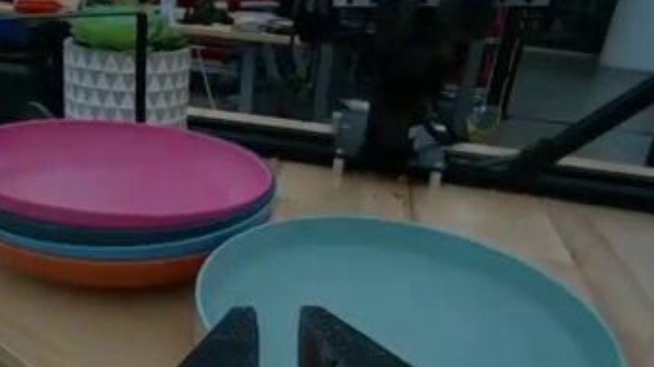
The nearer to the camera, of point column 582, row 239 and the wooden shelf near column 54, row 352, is the wooden shelf near column 54, row 352.
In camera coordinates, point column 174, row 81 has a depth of 61.3cm.
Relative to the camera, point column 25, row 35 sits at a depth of 231.3cm.
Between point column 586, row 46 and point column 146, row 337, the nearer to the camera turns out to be point column 146, row 337.
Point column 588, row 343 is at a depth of 30.3cm.
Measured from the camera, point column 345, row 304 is 34.8cm away.
